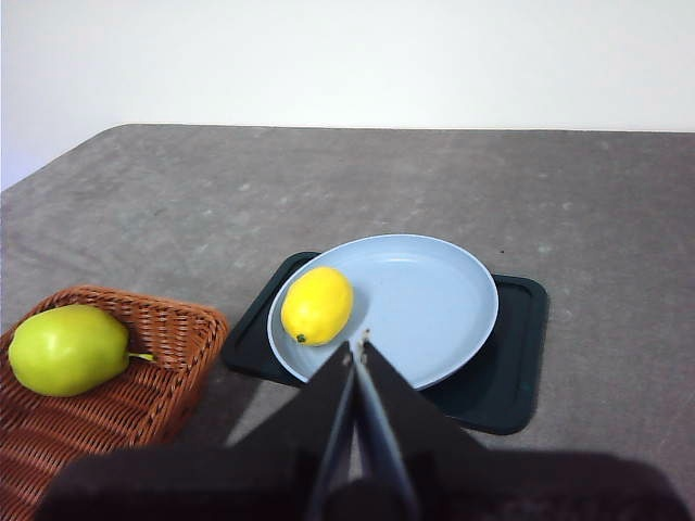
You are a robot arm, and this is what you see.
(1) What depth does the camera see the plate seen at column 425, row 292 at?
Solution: Somewhere near 0.450 m.
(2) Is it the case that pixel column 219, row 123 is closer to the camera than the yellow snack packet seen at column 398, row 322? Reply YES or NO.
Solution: I can't find the yellow snack packet in this picture.
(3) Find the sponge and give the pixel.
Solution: This photo doesn't show any sponge.
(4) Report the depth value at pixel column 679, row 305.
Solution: That's 0.409 m.
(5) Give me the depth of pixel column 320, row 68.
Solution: Estimated at 0.760 m.
